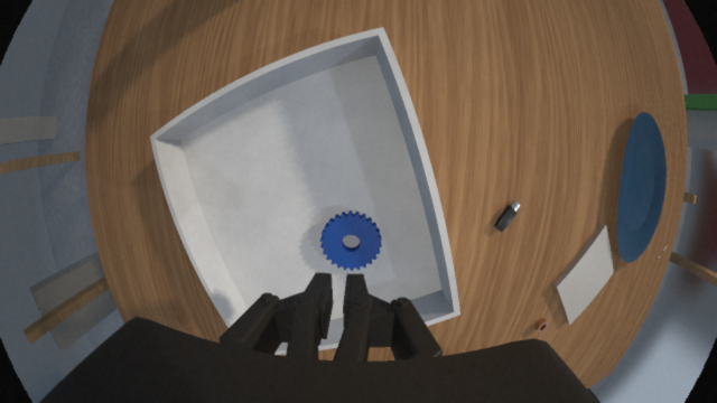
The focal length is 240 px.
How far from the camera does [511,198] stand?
0.173 meters

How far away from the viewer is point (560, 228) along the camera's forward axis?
0.178 meters

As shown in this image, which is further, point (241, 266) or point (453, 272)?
point (241, 266)

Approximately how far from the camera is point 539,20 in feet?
0.447

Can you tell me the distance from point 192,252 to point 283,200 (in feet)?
0.279

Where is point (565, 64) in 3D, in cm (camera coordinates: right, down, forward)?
(20.5, -13.6, 14.4)

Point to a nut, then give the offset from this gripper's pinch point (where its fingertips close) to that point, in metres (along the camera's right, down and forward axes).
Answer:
(541, 325), offset (0.222, 0.101, 0.081)

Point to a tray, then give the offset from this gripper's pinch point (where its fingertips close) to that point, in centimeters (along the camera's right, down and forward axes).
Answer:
[304,172], offset (-3.0, -6.4, 5.7)

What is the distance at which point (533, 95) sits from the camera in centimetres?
15.4

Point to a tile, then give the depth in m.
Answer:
(585, 275), 0.181 m

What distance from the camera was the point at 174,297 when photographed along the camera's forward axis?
200 millimetres

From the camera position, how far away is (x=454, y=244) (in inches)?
7.12

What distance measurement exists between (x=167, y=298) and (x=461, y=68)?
1.238ft

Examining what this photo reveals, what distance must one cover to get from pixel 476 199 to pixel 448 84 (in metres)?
0.092

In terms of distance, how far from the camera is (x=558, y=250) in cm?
18.2

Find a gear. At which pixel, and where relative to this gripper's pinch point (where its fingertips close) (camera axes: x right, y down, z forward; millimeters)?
(346,252), offset (1, -6, 59)

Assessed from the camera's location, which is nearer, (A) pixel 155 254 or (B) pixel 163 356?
(B) pixel 163 356

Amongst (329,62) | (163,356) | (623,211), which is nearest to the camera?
(163,356)

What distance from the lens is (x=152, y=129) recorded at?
0.163m

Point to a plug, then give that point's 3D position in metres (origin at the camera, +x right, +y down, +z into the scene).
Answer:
[506,216], at (0.122, 0.012, 0.170)

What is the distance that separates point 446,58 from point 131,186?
12.90 inches

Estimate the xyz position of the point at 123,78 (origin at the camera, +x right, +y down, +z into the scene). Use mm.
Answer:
(-268, -140, 150)
